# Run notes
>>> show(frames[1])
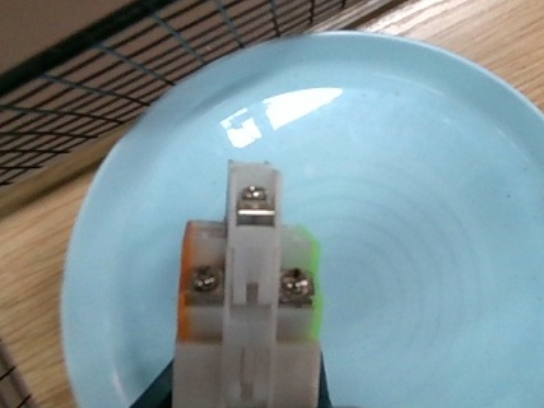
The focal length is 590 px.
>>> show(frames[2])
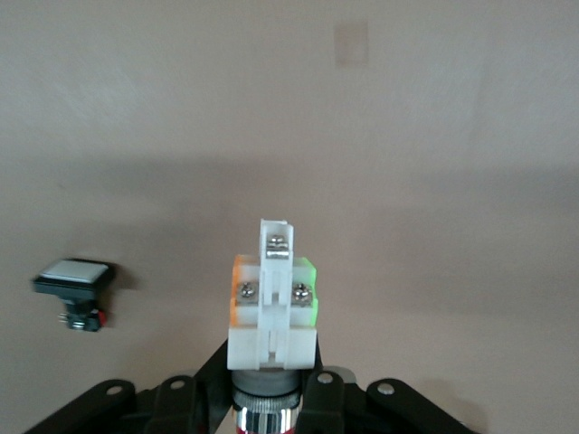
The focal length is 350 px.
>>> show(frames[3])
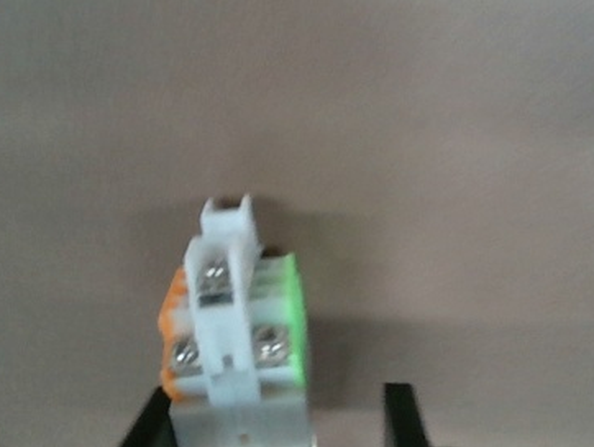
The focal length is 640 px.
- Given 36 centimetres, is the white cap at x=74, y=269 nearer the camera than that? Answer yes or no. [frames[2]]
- yes
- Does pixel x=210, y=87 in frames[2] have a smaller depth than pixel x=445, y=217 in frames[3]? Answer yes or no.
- no
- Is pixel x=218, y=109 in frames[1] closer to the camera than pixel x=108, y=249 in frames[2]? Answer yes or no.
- yes
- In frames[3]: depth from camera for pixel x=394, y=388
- 15.6 centimetres
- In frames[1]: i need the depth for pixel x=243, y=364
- 12.0 centimetres
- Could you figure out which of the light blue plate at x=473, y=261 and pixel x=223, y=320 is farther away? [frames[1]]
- the light blue plate at x=473, y=261
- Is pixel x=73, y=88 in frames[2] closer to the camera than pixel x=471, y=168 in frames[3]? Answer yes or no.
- no
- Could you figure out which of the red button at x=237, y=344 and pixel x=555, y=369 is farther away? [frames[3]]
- pixel x=555, y=369
